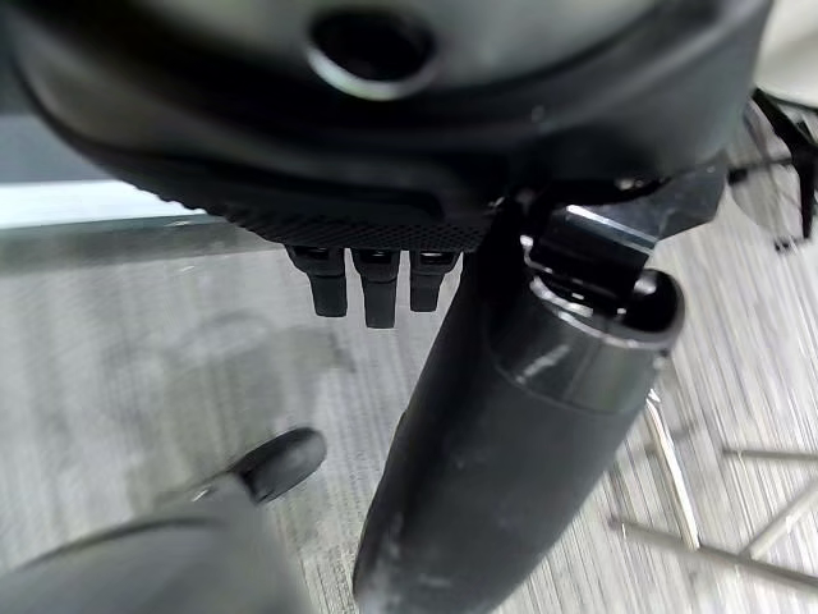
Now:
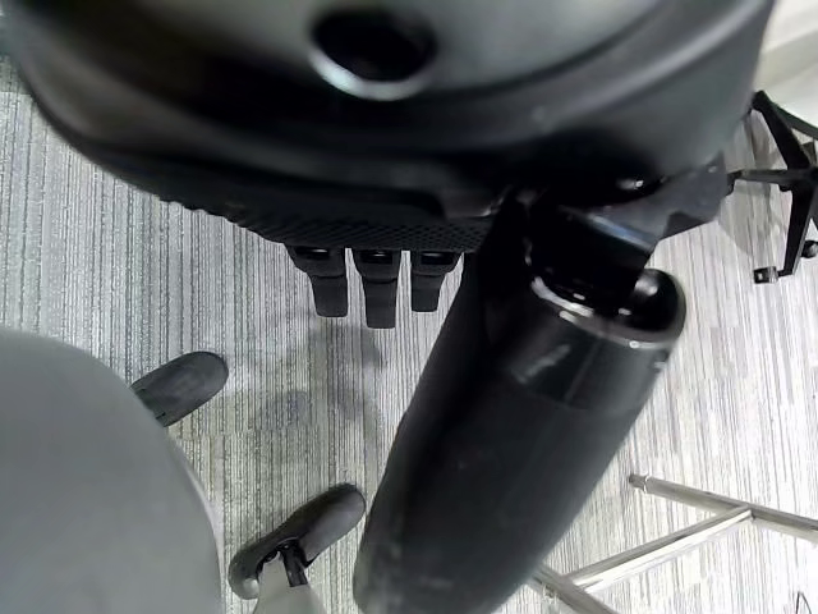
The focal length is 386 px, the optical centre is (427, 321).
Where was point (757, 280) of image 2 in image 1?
[779, 252]
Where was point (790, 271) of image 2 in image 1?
[808, 237]
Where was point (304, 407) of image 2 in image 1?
hidden
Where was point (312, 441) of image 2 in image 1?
hidden
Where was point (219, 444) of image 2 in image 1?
hidden
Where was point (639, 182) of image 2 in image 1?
on the gripper
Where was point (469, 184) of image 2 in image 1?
on the gripper
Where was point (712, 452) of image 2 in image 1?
[777, 412]
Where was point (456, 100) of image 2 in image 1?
on the gripper
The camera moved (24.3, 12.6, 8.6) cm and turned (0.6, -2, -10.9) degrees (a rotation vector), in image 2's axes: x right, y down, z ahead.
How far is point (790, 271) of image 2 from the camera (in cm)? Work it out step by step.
Same point in image 1: (808, 237)
Lens distortion: small
Corrected for the turn = (808, 237) rotated by (-0.6, 2, 10.9) degrees = (844, 316)
Disparity in x = 844 - 790 = 54 px
Pixels from centre = 844 - 427 = 417 px
Depth = (focal length · move right - pixels from centre · move ahead) / disparity = (386 · 24.3 - 417 · 8.6) / 54 = (9379.8 - 3586.2) / 54 = 5793.6 / 54 = 107.3 cm
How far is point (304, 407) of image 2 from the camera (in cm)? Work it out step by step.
Same point in image 1: hidden, so can't triangulate
Depth by eye ≈ 56.9 cm
